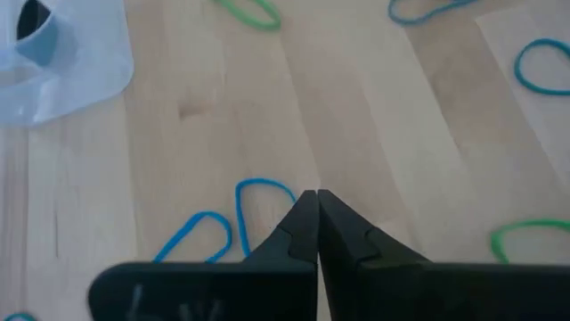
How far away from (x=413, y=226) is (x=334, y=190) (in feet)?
0.179

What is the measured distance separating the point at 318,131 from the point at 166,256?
14.0 centimetres

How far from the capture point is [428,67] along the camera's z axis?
0.207 m

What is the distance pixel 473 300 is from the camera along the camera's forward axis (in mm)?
35

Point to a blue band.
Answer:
(258, 193)

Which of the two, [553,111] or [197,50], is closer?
[553,111]

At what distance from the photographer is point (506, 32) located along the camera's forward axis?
0.204 metres

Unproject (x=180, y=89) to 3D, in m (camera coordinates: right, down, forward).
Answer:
(-0.085, -0.057, 0.237)

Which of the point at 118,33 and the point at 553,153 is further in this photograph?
the point at 118,33

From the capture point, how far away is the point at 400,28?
218 mm

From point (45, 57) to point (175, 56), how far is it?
5.01 inches

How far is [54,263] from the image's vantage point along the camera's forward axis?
217 mm

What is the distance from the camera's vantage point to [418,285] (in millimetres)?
38

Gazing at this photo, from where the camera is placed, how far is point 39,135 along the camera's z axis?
24.9 centimetres

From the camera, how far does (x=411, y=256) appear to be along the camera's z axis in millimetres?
61

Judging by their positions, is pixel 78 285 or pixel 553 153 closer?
pixel 553 153

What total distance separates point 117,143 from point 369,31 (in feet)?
0.718

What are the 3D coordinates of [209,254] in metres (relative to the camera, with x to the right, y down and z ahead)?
(-0.051, 0.065, 0.200)
